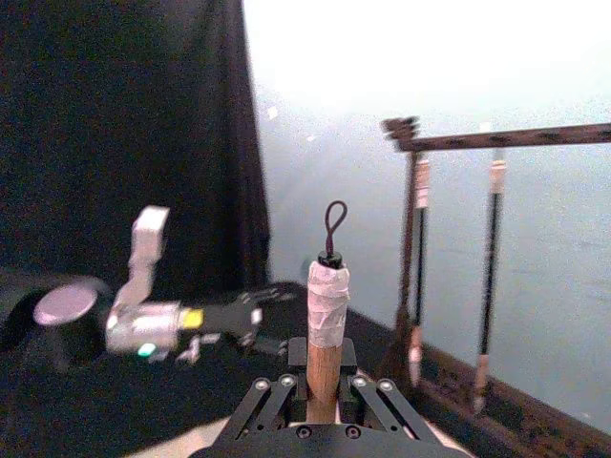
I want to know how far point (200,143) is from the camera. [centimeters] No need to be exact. 103 cm
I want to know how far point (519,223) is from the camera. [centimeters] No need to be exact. 48 cm
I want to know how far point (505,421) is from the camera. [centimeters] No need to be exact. 36 cm
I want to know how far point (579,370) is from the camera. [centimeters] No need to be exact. 44 cm
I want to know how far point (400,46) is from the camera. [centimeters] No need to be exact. 61 cm
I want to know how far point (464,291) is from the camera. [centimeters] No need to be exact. 57 cm
